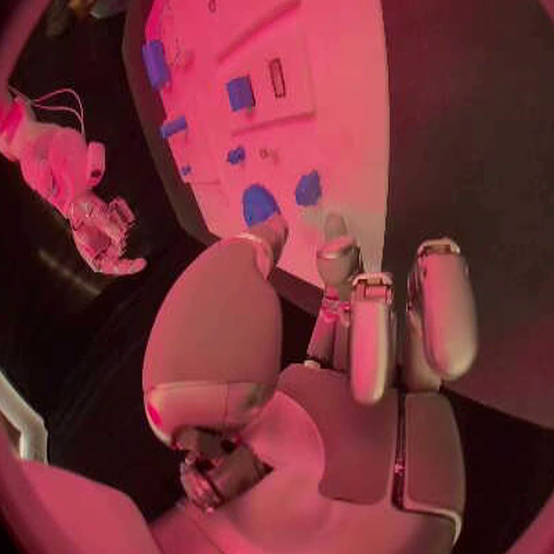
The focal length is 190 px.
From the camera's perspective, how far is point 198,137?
22.9 centimetres

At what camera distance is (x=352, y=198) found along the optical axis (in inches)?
5.30

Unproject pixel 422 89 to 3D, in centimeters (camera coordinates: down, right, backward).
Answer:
(-8.2, 7.8, -6.0)

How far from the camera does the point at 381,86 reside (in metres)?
0.074

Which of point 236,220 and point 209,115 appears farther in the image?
point 236,220

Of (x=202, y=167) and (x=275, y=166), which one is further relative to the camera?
(x=202, y=167)

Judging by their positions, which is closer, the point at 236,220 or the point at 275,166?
the point at 275,166

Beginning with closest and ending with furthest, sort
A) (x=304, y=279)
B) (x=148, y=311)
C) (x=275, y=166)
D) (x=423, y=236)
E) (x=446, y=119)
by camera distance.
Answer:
(x=446, y=119), (x=423, y=236), (x=275, y=166), (x=304, y=279), (x=148, y=311)

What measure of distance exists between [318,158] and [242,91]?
3.11 inches

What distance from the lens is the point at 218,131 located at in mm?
196

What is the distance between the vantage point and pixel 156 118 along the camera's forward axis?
0.331 metres

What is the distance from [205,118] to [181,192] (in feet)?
1.010

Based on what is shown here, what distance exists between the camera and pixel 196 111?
0.200m

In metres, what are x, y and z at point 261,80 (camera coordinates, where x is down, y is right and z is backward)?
(-0.124, -0.016, -0.117)

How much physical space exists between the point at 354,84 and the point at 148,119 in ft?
1.847

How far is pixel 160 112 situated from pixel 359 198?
0.424 m

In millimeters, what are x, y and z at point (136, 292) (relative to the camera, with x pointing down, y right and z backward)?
(95, -929, -1048)

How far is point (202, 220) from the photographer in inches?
16.91

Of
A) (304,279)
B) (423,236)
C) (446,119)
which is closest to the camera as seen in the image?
(446,119)

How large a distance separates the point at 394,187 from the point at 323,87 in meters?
0.074

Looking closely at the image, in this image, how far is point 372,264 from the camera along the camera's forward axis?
15.7 cm

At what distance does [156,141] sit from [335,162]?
20.86 inches

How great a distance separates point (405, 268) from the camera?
0.442 feet
